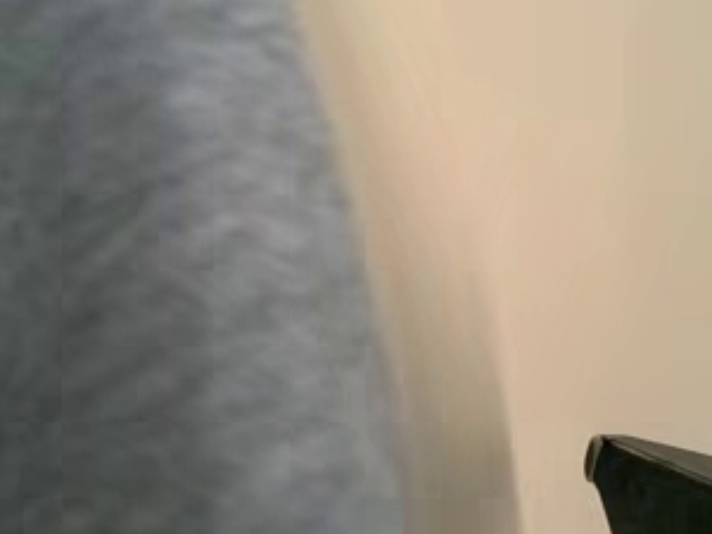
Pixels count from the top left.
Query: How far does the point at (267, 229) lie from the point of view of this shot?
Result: ~8.0 cm
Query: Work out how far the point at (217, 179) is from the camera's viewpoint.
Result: ~8.1 cm
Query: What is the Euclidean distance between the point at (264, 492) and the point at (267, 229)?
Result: ~2.2 cm
